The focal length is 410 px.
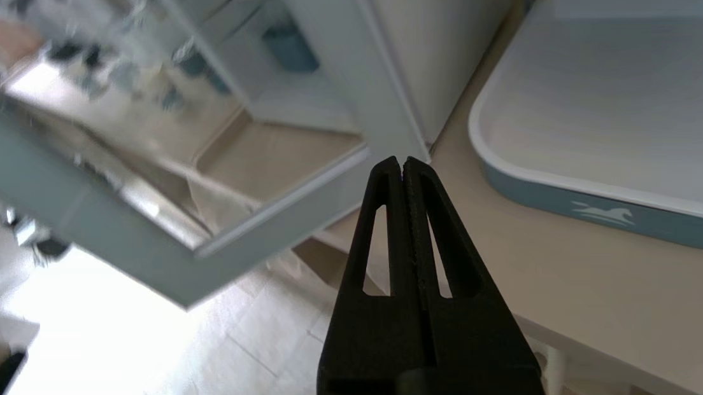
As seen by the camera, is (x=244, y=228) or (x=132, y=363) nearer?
(x=244, y=228)

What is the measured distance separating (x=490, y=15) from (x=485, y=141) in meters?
0.250

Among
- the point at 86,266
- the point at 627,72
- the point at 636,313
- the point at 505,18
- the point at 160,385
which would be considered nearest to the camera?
the point at 636,313

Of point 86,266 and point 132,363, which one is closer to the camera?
point 132,363

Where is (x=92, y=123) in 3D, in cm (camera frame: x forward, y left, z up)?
(121.5, 73.3, 21.3)

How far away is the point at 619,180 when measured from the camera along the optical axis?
16.90 inches

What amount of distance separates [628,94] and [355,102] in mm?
331

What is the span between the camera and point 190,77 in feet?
3.534

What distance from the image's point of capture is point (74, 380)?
198.2 centimetres

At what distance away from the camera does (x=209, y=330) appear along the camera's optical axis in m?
1.767

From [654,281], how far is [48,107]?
178.8 cm

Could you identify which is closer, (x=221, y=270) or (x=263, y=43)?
(x=221, y=270)

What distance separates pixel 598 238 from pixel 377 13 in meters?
0.313

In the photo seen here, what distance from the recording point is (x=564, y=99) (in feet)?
1.716

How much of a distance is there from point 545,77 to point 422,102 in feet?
0.610

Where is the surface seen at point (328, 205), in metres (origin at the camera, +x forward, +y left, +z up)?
(0.543, 0.028, -0.010)

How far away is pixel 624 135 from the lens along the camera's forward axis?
18.04 inches

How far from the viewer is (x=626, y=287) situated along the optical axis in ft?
1.225

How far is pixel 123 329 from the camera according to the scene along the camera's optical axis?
2.019 metres

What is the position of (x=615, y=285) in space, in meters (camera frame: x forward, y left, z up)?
(0.378, -0.246, -0.082)

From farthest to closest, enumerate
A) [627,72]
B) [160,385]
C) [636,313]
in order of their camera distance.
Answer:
[160,385]
[627,72]
[636,313]

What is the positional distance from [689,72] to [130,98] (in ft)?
4.104

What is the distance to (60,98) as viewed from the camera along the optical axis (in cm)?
150.4
